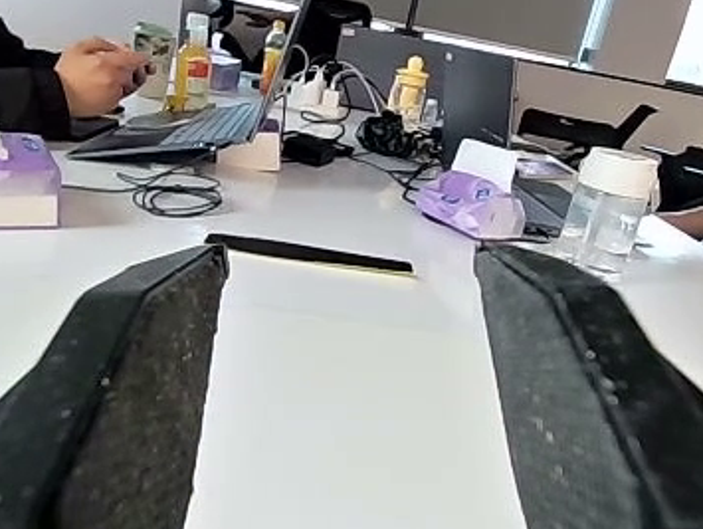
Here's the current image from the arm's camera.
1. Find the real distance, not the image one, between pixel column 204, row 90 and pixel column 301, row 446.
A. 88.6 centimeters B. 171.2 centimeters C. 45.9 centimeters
A
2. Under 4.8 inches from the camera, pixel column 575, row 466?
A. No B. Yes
B
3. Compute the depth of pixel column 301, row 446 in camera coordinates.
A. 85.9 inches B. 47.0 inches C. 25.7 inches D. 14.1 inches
D
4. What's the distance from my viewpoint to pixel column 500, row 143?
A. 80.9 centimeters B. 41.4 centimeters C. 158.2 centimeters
A
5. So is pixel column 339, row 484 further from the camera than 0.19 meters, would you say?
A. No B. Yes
B
